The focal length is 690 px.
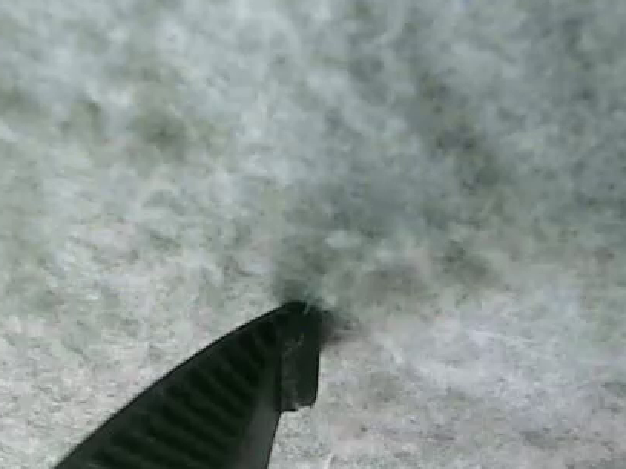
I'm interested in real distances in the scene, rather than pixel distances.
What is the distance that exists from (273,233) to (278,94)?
2.4 centimetres

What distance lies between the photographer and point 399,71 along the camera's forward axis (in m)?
0.074

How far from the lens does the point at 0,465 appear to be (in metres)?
0.177

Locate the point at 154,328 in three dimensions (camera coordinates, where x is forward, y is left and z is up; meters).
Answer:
(0.121, 0.027, -0.016)

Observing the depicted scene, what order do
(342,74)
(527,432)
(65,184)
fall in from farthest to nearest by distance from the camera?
(527,432) → (65,184) → (342,74)

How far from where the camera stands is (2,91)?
0.087 m

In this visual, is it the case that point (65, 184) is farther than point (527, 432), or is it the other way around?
point (527, 432)

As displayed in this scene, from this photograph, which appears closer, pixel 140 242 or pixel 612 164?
pixel 612 164

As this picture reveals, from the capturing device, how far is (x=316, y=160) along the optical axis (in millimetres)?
86

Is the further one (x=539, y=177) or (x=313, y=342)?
(x=313, y=342)

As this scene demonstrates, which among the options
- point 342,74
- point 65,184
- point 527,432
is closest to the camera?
point 342,74

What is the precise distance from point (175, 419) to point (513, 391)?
0.058 meters

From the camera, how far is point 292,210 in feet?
0.308

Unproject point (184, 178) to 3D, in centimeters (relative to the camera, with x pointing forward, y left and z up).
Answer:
(9.3, 1.7, 0.7)

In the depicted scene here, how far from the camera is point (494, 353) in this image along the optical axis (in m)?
0.111

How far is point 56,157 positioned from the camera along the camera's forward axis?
9.4cm

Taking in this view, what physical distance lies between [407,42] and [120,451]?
0.194 ft

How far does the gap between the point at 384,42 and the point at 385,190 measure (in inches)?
0.86

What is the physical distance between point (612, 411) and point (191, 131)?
0.086 metres

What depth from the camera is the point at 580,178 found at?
0.267ft

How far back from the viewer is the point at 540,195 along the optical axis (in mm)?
84

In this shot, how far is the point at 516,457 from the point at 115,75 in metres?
0.104

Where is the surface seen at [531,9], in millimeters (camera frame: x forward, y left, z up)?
(66, -22, 22)
